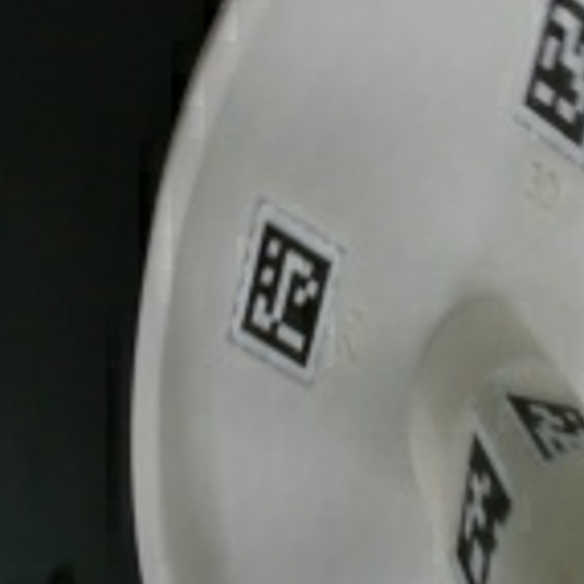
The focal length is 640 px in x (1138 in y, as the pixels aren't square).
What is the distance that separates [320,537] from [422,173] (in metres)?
0.07

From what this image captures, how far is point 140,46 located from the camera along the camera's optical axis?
168 mm

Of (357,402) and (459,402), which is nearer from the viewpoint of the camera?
(459,402)

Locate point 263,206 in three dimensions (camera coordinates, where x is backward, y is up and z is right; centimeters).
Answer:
(-17.5, 1.3, -0.8)

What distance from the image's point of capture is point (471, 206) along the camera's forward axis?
18.4 cm

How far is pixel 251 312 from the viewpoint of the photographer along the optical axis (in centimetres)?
18.1

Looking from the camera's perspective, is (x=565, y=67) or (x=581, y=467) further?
(x=565, y=67)

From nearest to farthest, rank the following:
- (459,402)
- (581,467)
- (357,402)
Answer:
1. (581,467)
2. (459,402)
3. (357,402)

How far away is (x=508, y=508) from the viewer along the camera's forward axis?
0.458 feet

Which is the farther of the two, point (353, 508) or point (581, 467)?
point (353, 508)

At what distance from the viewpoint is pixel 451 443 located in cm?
16.9

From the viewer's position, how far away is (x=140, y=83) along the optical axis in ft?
0.56

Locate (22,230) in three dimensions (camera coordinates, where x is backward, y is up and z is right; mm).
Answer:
(-173, 9, -71)

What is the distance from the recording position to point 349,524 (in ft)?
0.65

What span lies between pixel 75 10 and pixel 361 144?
0.251 feet

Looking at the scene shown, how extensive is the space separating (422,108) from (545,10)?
0.121 feet

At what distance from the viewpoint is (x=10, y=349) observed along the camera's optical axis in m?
0.18

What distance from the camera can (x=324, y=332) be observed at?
185 mm

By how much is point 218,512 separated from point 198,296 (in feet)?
0.13

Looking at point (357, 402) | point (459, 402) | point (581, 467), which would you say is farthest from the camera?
point (357, 402)

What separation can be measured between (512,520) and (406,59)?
0.244 feet

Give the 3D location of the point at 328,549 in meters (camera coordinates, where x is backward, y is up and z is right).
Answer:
(-0.198, -0.045, 0.011)

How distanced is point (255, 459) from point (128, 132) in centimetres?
6.3
